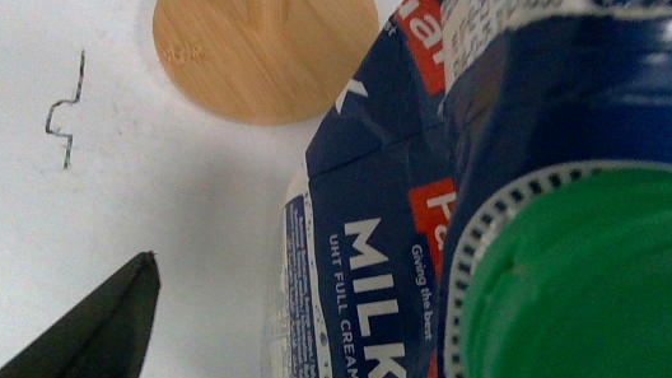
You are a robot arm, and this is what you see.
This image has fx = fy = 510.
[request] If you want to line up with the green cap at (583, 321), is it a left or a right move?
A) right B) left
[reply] A
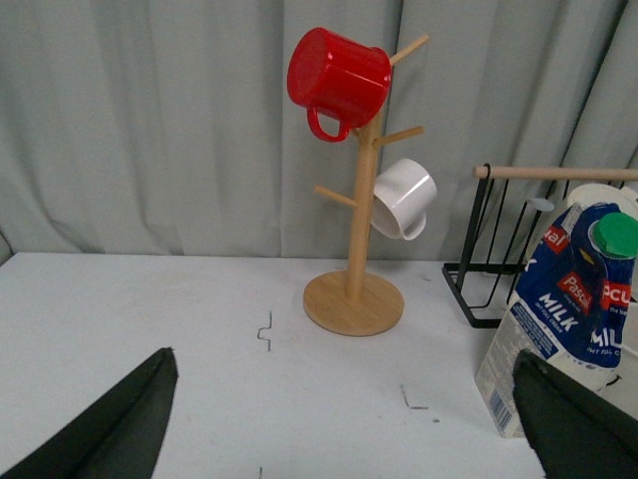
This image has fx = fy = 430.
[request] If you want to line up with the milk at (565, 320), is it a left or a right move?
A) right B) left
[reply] A
